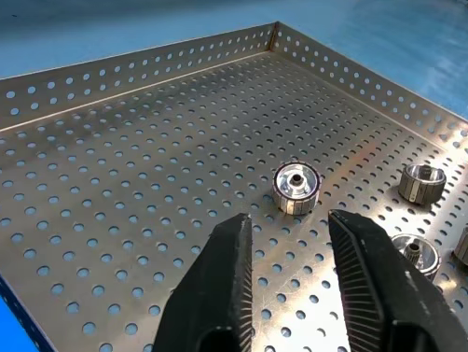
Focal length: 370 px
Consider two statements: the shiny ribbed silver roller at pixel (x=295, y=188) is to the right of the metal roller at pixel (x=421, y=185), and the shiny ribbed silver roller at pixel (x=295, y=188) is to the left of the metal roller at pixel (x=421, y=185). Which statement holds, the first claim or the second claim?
the second claim
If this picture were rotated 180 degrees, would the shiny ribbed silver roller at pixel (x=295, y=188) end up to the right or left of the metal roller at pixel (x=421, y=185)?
right
